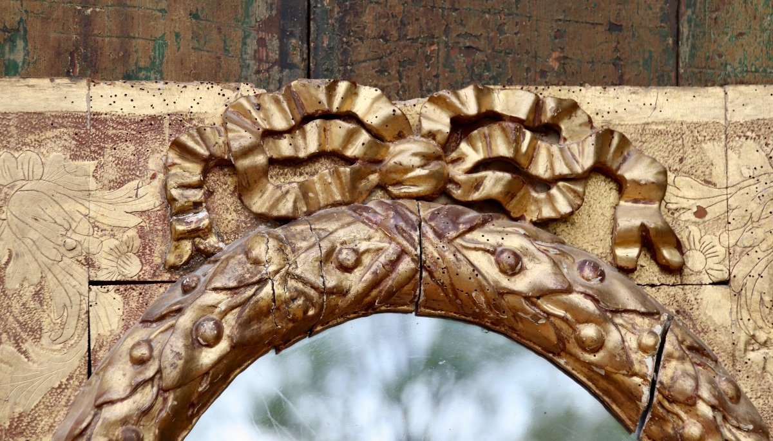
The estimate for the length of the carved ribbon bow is 24 centimetres.
